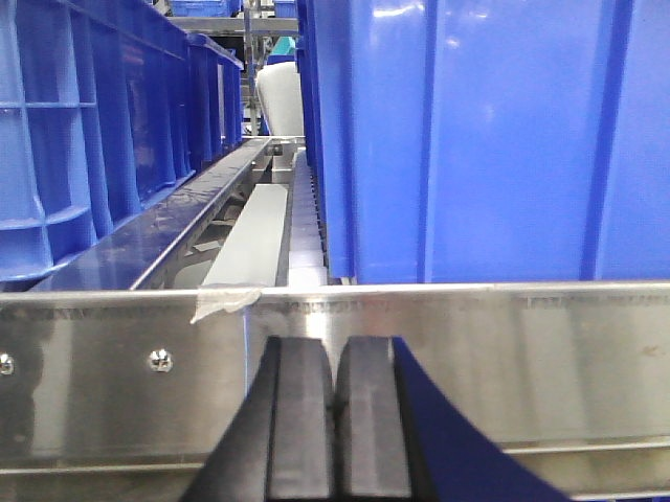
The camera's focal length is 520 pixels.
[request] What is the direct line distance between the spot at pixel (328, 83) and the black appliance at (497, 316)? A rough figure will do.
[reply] I'd need a view that shows the black appliance, and this one doesn't.
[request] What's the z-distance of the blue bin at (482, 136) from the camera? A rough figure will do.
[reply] 193 mm
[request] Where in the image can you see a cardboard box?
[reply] I don't see a cardboard box.
